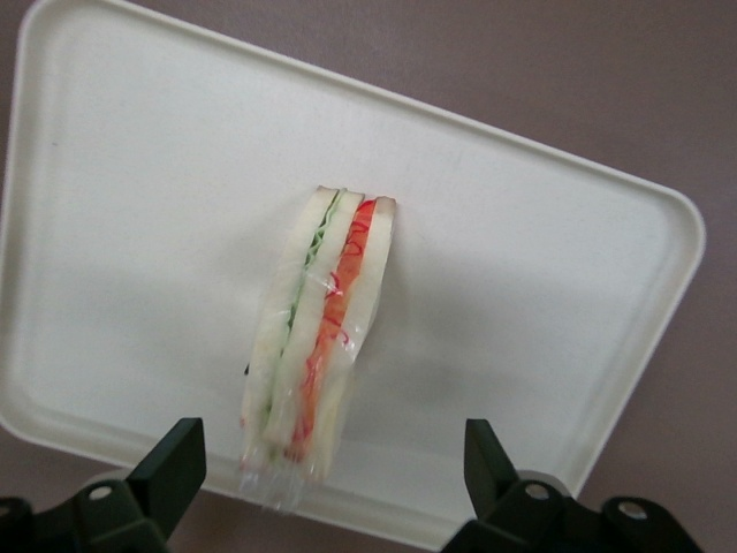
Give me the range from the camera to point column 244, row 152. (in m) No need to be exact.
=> Around 0.25 m
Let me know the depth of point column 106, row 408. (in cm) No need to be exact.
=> Around 29 cm
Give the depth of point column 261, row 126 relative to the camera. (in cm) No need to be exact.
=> Around 24 cm
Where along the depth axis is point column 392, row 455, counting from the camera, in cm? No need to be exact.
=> Around 29 cm
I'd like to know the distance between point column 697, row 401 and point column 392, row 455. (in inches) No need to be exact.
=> Around 8 in
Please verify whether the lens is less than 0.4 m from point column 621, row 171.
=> Yes
